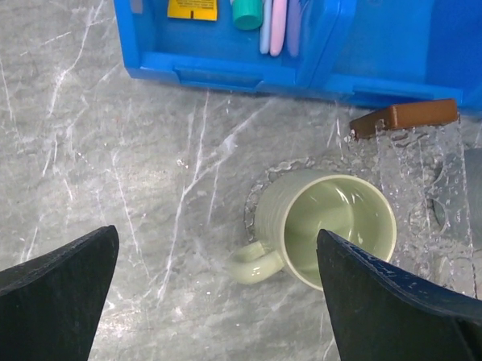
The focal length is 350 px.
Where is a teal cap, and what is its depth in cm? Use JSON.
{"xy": [247, 16], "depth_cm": 30.9}
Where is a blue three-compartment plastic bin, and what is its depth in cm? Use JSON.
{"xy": [391, 51], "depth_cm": 35.4}
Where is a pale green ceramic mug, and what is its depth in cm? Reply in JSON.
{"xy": [313, 201], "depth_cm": 34.4}
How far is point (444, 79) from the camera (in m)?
0.330
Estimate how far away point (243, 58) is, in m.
0.336
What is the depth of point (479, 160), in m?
0.318
